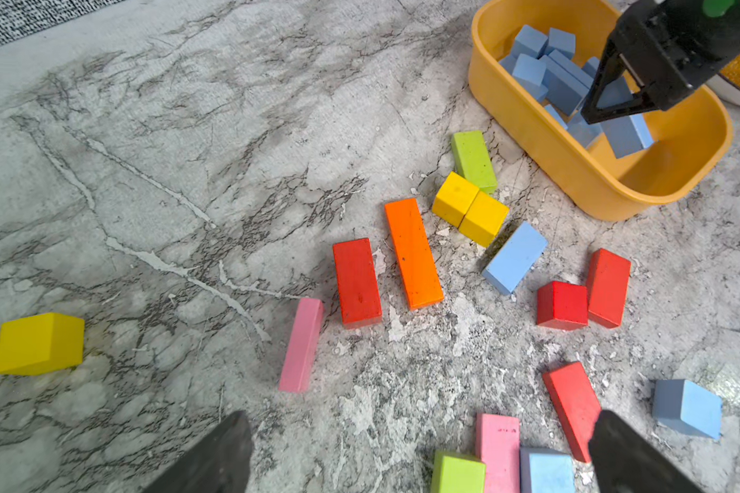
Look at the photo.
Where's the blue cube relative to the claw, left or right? right
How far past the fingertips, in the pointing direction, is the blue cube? roughly 2.9 in
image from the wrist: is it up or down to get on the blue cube down
